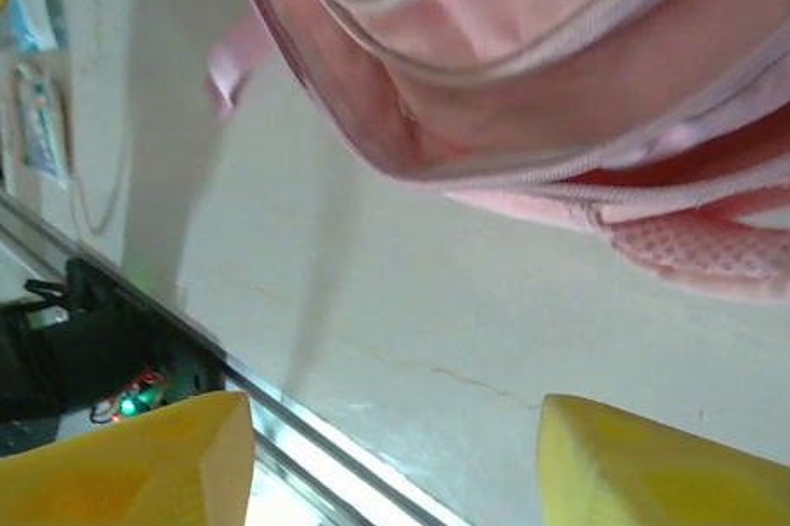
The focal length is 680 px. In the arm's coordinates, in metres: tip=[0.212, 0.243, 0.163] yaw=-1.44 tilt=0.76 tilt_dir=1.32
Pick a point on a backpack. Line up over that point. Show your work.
Backpack: pixel (625, 4)
Spot straight below the gripper: (726, 220)
Offset right in the image ≈ -0.007 m
Offset up in the image ≈ 0.060 m
Image right, in the arm's axes = (cos(yaw), sin(yaw)) = (cos(-1.44), sin(-1.44)) = (0.130, -0.991)
Image up, in the arm's axes = (-sin(yaw), cos(yaw)) = (0.991, 0.130)
Move = offset right · image right + offset up · image up = -0.007 · (0.130, -0.991) + 0.060 · (0.991, 0.130) = (0.059, 0.015) m
New position = tip + move = (0.212, 0.243) + (0.059, 0.015) = (0.271, 0.258) m
Distance to move = √(0.059² + 0.015²) = 0.061 m
Lined up before the move (within 0.02 m)? 0.061 ≥ 0.02, so no
